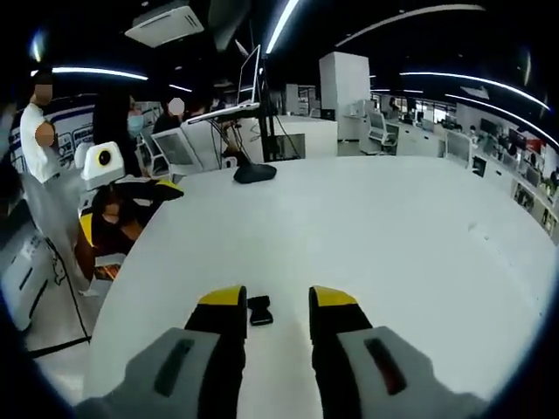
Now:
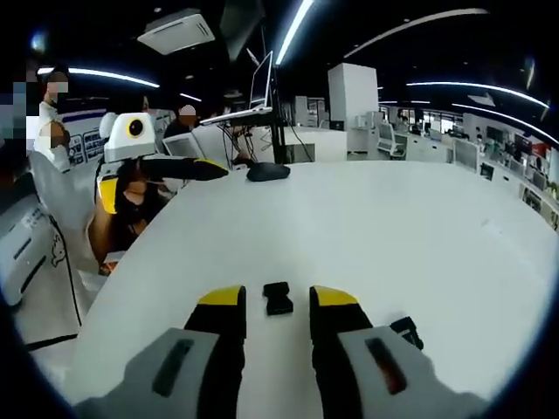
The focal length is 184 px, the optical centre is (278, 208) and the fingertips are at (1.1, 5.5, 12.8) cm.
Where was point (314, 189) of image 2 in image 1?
[303, 192]
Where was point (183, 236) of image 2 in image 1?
[177, 243]
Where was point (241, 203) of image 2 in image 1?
[231, 206]
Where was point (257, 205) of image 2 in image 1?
[246, 208]
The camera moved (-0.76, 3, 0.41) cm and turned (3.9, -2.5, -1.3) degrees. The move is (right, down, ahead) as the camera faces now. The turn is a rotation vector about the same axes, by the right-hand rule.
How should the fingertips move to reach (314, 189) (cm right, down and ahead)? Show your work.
Match in image 1: (303, 192)
Lens distortion: small
Without the rotation = (303, 192) rotated by (-3.9, 2.5, 1.3) degrees = (311, 205)
Parallax in y = 205 - 189 = 16 px
Pixels from centre = 205 - 208 = -3 px
Depth = (focal length · move down - pixels from centre · move ahead) / parallax = (184 · 3 - (-3) · 0.41) / 16 = (552 - (-1.23)) / 16 = 553.23 / 16 = 34.6 cm
Right of the camera = (x - centre x) · depth / focal length = (314 - 278) · 34.6 / 184 = 6.8 cm
Down from the camera = (y - centre y) · depth / focal length = (189 - 208) · 34.6 / 184 = -3.6 cm
From the fingertips = (right, down, depth) - fingertips = (6.8, -3.6, 34.6) - (1.1, 5.5, 12.8) = (5.7, -9.1, 21.8) cm
Between the fingers? no
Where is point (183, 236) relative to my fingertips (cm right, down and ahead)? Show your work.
Match in image 1: (177, 243)
Lens distortion: too large to triangulate
Depth by eye ≈ 23.2 cm
Right of the camera ≈ -13.3 cm
Down from the camera ≈ 3.8 cm
From the fingertips = (right, down, depth) - fingertips = (-13.3, 3.8, 23.2) - (1.1, 5.5, 12.8) = (-14.4, -1.7, 10.4) cm
Between the fingers? no
